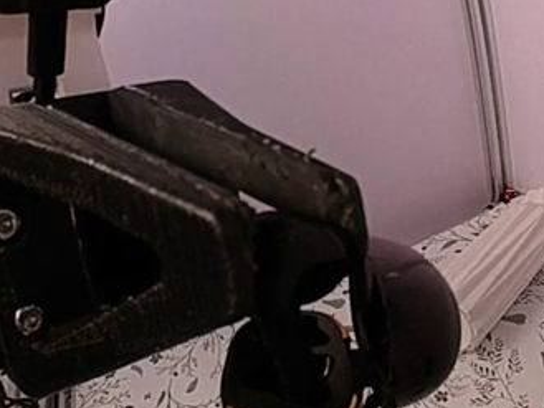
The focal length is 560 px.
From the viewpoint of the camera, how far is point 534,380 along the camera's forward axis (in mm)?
488

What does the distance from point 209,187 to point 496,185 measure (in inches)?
33.93

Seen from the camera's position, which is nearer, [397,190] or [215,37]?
[215,37]

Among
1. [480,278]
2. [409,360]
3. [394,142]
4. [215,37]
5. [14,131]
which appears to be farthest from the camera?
[394,142]

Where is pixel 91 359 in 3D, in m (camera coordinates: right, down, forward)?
(-0.033, 0.029, 0.099)

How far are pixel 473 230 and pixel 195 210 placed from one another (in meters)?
0.74

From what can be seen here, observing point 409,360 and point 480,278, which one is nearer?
point 409,360

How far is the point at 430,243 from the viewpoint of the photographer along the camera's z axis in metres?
0.77

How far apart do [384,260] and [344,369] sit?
1.8cm

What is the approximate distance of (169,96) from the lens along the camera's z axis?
131 mm

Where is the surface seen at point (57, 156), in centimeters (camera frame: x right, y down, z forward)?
(-3.6, -0.8, 8.9)

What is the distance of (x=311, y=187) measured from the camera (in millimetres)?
90

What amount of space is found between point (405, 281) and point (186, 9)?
0.63m

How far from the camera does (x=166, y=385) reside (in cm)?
63.5

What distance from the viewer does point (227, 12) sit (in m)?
0.66

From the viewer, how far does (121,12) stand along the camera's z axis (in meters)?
0.62

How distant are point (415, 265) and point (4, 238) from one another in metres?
0.08

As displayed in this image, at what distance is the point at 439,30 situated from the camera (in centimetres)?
75.3

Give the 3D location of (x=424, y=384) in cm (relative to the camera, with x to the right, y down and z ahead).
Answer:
(2.2, 2.7, 7.8)

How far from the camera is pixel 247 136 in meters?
0.10

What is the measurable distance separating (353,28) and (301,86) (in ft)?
0.34

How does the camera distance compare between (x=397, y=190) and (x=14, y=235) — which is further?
(x=397, y=190)

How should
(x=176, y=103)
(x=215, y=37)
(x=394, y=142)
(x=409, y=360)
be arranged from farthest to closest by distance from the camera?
(x=394, y=142), (x=215, y=37), (x=176, y=103), (x=409, y=360)
